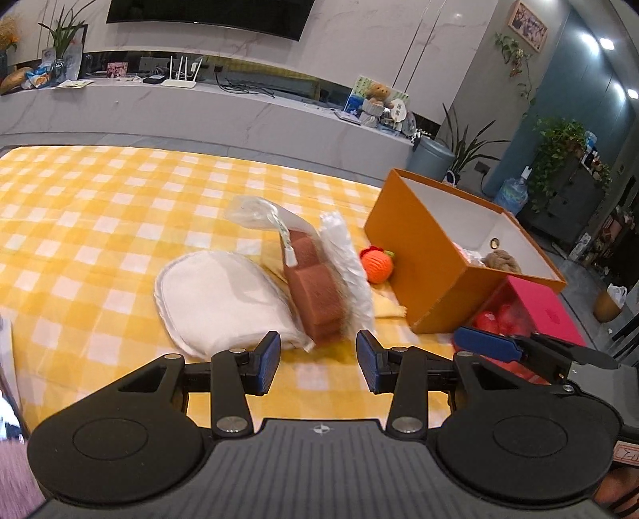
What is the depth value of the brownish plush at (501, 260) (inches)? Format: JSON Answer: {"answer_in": 16.0}
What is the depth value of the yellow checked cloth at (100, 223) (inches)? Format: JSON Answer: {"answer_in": 11.8}
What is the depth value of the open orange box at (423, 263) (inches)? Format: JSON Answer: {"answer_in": 13.4}
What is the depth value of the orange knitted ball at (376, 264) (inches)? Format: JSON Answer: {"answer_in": 14.7}
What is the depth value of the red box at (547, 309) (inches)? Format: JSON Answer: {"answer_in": 10.7}
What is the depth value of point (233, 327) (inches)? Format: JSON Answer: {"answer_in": 9.4}
